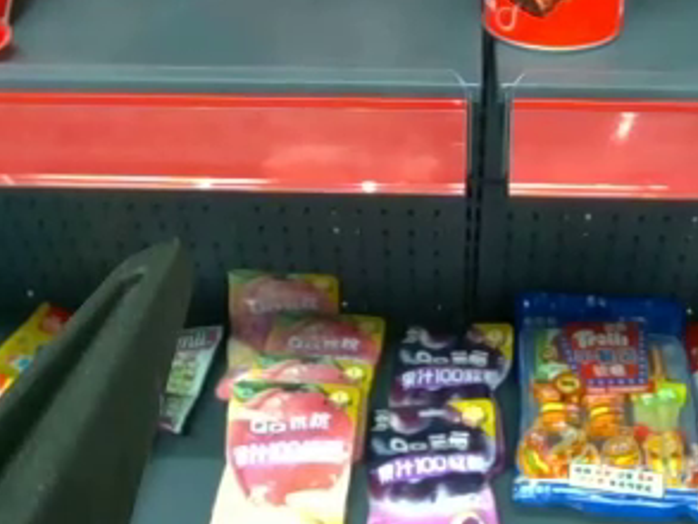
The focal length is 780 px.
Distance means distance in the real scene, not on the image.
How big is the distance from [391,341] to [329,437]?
14.9cm

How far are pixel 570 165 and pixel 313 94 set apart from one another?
10.9 cm

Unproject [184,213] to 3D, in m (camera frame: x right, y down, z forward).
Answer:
(-0.152, -0.045, 0.762)

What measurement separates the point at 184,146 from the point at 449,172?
0.371 ft

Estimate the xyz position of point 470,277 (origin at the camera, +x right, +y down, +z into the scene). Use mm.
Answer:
(124, 17, 772)

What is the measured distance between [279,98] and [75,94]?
0.088 m

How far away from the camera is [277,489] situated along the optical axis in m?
0.634

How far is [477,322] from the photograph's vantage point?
78.5 centimetres

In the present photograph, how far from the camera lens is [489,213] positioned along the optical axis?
717mm

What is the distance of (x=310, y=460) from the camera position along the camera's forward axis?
2.115 feet

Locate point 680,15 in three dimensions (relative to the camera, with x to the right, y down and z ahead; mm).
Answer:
(158, -117, 359)

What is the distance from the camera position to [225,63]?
0.350 metres

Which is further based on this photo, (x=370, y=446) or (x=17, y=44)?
(x=370, y=446)

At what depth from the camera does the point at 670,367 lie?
68.0 centimetres

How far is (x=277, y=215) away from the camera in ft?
2.456

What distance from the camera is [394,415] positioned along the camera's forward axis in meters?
0.693

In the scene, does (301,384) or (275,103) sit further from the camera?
(301,384)

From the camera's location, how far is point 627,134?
1.003 ft

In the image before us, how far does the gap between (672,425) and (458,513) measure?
0.202 meters

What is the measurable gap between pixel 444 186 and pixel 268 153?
0.248ft

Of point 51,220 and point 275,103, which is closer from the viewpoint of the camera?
point 275,103
